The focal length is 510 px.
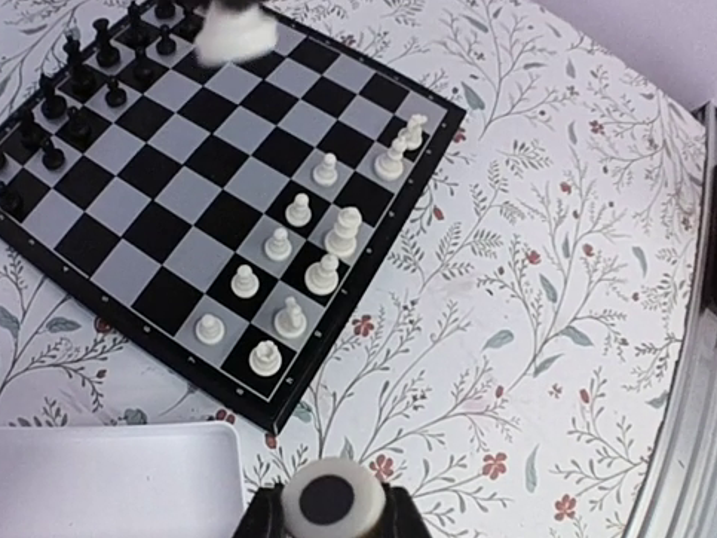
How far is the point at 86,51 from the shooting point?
329mm

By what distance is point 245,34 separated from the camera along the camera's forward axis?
71 mm

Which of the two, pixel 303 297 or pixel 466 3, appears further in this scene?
pixel 466 3

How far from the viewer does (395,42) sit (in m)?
0.422

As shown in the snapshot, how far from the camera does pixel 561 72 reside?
462mm

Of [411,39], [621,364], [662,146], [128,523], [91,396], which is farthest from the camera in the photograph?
[662,146]

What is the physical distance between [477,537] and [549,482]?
6.2 cm

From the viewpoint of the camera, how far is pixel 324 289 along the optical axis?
0.294 meters

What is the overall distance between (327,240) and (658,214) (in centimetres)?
32.0

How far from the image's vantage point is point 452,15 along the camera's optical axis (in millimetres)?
458

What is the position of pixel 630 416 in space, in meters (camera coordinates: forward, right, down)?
(0.330, 0.202, 0.110)

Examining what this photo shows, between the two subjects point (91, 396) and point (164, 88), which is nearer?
point (91, 396)

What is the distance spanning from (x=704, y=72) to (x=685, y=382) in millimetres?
404

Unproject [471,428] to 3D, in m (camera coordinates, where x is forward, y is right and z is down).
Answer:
(0.303, 0.071, 0.100)

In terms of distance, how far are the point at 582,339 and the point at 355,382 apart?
0.173 meters

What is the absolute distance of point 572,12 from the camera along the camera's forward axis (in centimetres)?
52.0

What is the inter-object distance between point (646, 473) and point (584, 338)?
11.6 cm

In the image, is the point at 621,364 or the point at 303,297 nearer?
the point at 303,297

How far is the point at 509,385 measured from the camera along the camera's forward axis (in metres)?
0.319

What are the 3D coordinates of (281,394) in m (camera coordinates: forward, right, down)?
(0.270, -0.042, 0.069)

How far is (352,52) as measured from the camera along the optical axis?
15.11 inches

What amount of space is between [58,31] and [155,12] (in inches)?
3.69

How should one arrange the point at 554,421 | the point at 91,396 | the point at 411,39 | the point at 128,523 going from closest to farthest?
the point at 128,523 → the point at 91,396 → the point at 554,421 → the point at 411,39
